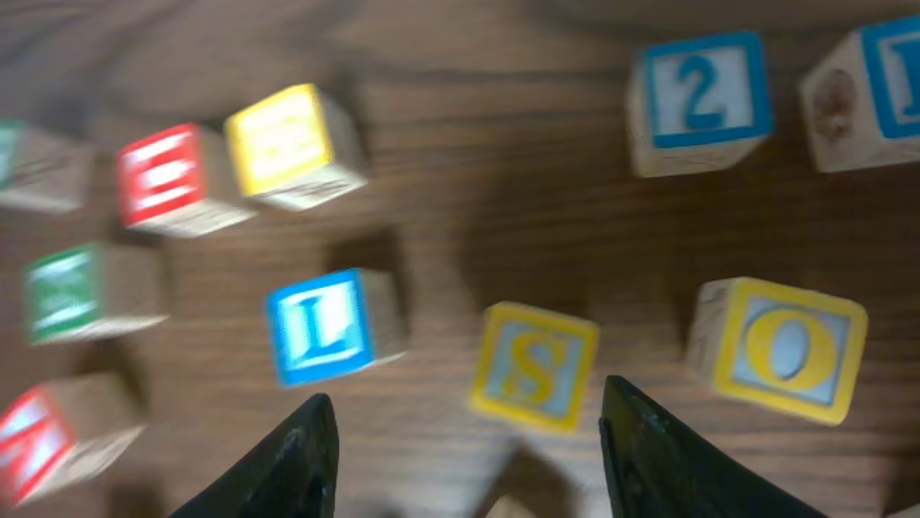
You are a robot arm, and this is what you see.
* **hand lateral shift for the yellow-lettered cube at (541, 343):** right 23 mm
* **lateral gap to the blue-faced block at (334, 314):** left 37 mm
* **depth reading for the yellow-lettered cube at (541, 343):** 128 mm
* **tool tip to the blue-faced block at (334, 314) along axis:** 50 mm
